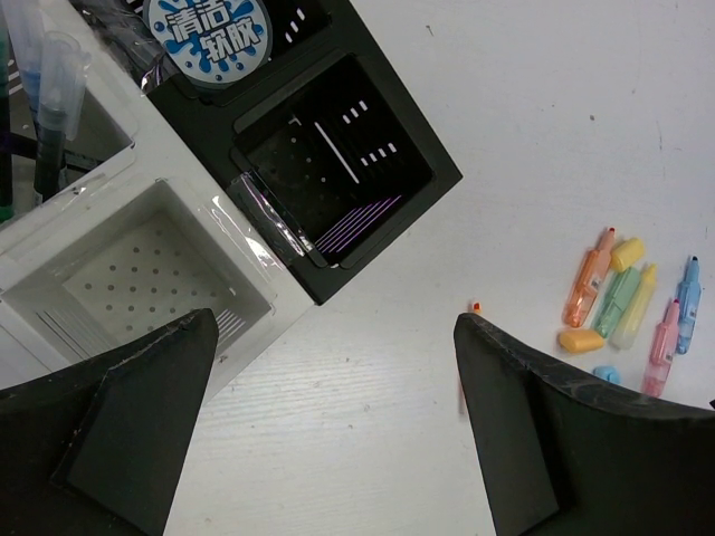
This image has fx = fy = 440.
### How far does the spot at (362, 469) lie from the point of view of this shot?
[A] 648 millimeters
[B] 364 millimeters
B

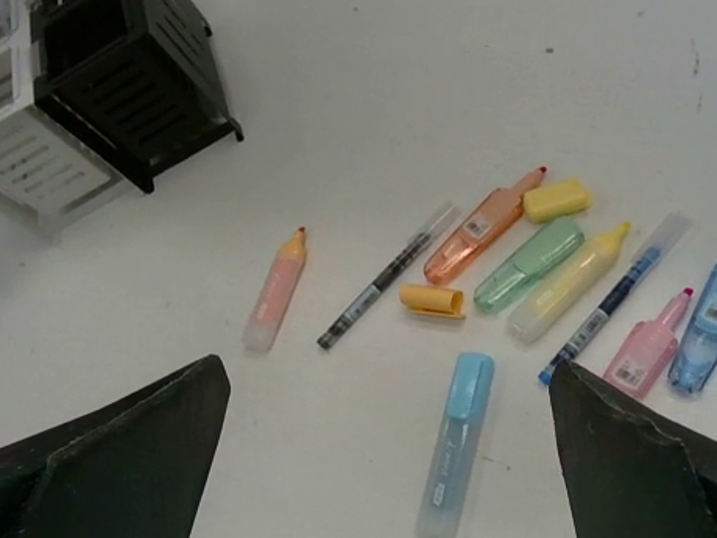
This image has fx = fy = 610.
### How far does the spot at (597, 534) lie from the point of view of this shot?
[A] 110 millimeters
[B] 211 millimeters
A

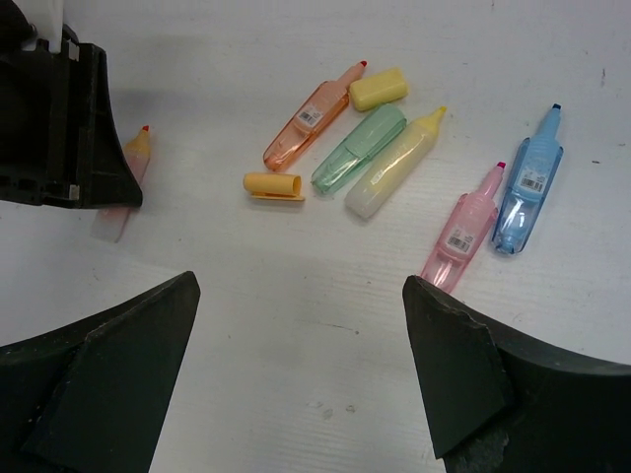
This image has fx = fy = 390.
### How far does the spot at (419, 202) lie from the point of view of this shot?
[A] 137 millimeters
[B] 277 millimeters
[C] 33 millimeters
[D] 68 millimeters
B

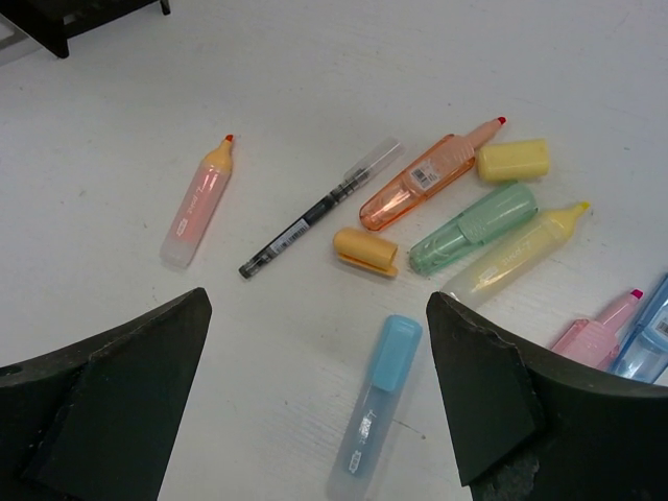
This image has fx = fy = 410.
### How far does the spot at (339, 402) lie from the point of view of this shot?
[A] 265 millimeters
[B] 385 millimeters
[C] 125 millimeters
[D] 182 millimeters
A

